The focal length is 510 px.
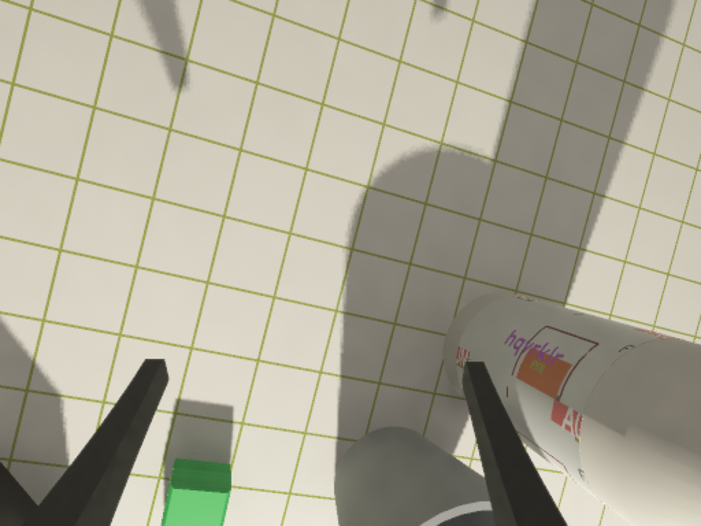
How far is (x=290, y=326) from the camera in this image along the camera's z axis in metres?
0.229

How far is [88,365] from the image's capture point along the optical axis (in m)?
0.210

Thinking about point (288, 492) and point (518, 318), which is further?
point (288, 492)

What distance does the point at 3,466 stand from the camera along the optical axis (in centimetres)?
20.6

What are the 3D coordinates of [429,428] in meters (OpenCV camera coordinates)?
(0.039, 0.081, 0.250)

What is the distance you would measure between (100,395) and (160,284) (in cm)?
5.2

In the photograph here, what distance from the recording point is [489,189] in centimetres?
24.7

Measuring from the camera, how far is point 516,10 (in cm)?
24.2

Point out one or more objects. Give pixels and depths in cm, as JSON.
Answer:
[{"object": "bottle", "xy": [593, 400], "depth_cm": 15.1}, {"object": "block", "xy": [197, 493], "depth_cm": 20.2}]

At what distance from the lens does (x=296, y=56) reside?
21.9 cm

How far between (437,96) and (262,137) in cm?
8.3

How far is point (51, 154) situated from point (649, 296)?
295mm

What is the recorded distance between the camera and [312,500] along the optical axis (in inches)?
9.42

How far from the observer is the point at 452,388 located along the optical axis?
25.1cm

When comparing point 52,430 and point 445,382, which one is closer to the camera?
point 52,430

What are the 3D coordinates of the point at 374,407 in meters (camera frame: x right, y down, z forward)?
(0.011, 0.069, 0.242)

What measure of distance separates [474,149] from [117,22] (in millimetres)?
162
